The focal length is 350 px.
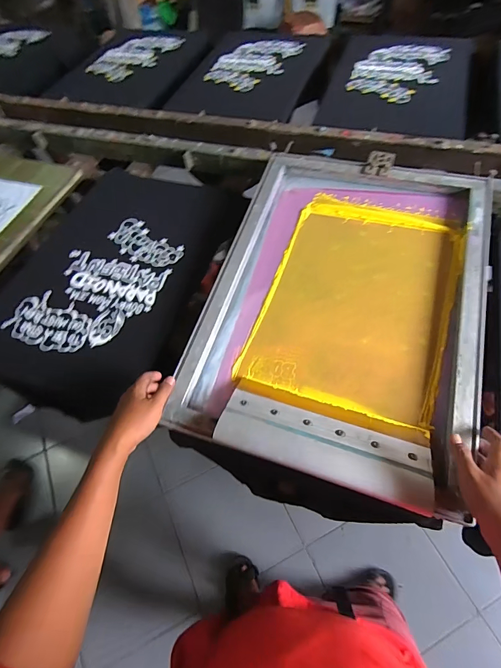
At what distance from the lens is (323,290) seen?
0.68 metres

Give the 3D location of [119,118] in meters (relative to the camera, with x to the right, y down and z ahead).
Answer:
(-0.379, -0.623, 1.023)

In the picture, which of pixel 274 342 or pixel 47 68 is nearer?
pixel 274 342

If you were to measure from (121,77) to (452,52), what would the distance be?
1108 millimetres

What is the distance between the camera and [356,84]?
3.564 feet

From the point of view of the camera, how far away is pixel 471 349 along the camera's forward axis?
0.56 metres

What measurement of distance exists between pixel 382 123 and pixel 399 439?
883 millimetres

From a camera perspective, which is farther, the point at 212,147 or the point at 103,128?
the point at 103,128

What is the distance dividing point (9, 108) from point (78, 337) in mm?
922

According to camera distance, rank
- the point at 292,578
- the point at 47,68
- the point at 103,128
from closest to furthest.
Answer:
the point at 103,128
the point at 292,578
the point at 47,68

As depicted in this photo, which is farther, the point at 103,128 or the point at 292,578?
the point at 292,578

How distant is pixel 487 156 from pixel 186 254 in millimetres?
700

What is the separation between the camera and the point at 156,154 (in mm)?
946

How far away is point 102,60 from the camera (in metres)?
1.32

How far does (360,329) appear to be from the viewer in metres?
0.63

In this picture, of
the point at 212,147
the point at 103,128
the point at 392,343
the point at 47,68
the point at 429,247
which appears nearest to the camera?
the point at 392,343

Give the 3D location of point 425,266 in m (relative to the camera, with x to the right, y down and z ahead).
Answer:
(0.335, -0.129, 0.679)

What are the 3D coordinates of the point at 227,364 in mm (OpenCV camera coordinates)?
(-40, 53, 622)

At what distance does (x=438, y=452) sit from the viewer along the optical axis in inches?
20.61

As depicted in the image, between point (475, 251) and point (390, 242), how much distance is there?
0.15 m

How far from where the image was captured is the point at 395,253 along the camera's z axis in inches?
27.56

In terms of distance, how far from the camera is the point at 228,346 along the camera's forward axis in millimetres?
642

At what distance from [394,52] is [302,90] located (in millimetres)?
340
